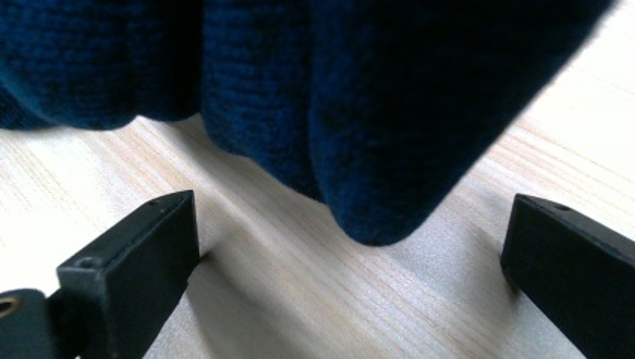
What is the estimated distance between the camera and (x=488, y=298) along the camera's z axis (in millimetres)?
96

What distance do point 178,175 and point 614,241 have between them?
0.118m

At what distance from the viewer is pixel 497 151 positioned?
11.8cm

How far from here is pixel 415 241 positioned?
10.4 centimetres

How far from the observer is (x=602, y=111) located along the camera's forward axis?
0.409 feet

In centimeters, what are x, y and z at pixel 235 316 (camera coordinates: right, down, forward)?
(-2.4, 4.0, 9.5)

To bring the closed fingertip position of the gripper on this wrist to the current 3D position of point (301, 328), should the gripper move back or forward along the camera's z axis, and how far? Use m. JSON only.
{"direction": "back", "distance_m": 0.019}

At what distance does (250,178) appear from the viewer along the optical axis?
11.5cm

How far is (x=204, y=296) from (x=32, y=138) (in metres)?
0.093

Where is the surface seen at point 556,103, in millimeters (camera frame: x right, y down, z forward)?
(94, -30, 127)

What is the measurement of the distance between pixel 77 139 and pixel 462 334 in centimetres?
14.7

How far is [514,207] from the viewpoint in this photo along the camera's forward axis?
81 mm

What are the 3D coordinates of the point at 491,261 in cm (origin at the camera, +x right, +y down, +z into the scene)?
(5.5, 2.6, 10.1)

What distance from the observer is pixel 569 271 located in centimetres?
6.5

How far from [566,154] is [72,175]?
177 millimetres

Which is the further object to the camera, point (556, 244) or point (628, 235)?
point (628, 235)

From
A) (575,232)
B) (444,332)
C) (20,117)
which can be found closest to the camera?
(575,232)

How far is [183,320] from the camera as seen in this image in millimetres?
94

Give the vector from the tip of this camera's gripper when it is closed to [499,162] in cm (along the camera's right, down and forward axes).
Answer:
(5.6, -1.3, 0.4)

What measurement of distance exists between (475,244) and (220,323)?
0.268ft

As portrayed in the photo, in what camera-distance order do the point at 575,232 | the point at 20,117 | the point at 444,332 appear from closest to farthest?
1. the point at 575,232
2. the point at 444,332
3. the point at 20,117

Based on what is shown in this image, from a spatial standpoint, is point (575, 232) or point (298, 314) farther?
point (298, 314)

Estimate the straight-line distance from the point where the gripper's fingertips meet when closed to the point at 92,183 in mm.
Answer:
88

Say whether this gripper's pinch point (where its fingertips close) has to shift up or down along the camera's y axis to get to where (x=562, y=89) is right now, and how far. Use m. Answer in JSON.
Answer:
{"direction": "up", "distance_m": 0.043}

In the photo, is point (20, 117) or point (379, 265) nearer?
point (379, 265)

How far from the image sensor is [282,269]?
0.101 m
